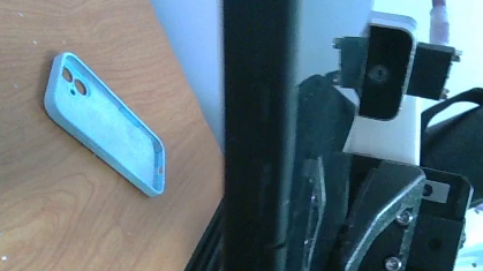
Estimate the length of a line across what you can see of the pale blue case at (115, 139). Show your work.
Real span: about 15.8 cm
Edges: (50, 74), (163, 187)
Apparent span = sqrt((163 - 50)^2 + (187 - 74)^2) = 160 px
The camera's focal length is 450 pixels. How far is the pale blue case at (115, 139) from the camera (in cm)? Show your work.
Distance from the camera = focal length * real span / apparent span = 450 * 15.8 / 160 = 44.4 cm
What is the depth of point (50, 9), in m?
0.408
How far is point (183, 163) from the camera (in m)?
0.576
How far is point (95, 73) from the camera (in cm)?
44.5
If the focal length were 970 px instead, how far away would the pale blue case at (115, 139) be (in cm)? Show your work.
Distance from the camera = focal length * real span / apparent span = 970 * 15.8 / 160 = 95.8 cm
